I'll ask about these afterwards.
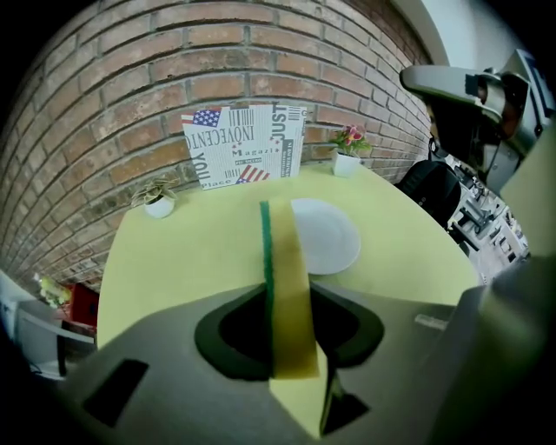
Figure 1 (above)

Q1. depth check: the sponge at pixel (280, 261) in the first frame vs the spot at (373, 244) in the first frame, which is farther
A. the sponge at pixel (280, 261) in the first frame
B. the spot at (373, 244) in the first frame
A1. B

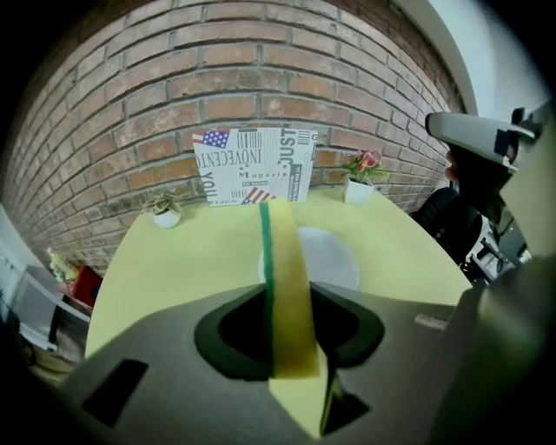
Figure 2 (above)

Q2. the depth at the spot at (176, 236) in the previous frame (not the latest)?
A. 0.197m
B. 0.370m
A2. A

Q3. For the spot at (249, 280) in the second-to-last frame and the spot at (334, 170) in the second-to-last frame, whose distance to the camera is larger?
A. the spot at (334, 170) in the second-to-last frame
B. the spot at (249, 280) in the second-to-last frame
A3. A

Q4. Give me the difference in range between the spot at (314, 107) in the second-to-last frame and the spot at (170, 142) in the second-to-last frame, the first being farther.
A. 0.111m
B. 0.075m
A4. B

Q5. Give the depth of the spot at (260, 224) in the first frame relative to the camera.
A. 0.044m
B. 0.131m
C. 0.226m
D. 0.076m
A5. C

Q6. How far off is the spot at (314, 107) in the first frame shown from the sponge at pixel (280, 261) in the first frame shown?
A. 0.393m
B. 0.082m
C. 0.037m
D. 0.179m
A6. A

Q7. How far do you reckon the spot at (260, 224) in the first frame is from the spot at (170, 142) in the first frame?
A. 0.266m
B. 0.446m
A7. A

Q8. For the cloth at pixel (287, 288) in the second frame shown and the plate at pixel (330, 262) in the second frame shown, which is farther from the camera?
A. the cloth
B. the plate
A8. B

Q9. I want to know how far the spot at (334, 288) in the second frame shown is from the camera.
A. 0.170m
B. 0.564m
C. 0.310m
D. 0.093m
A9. D

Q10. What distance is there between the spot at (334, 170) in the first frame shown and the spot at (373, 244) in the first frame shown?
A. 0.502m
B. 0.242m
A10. B

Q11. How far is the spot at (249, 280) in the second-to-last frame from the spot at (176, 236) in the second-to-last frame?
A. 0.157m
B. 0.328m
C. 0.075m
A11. A

